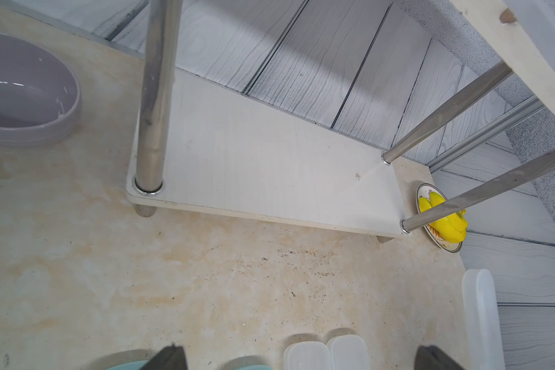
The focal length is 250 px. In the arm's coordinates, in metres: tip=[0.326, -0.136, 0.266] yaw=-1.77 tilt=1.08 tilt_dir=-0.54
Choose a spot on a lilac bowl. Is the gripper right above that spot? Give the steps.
Lilac bowl: at (2, 89)
Spot straight below the gripper: (176, 359)
Gap right in the picture ≈ -0.233 m
Gap up in the picture ≈ 0.240 m
Picture right, in the arm's axes = (cos(yaw), sin(yaw)) = (cos(-1.77), sin(-1.77)) = (-0.198, -0.980)
Picture up, in the arm's axes = (-sin(yaw), cos(yaw)) = (0.980, -0.198)
Move = gap right * picture right + gap up * picture up = -0.233 * (-0.198, -0.980) + 0.240 * (0.980, -0.198) = (0.281, 0.181) m
Target = tip + move = (0.326, -0.136) + (0.281, 0.181) = (0.607, 0.045) m
Distance to move = sqrt(0.281^2 + 0.181^2) = 0.334 m
Lined up (within 0.02 m)? 0.334 >= 0.02, so no
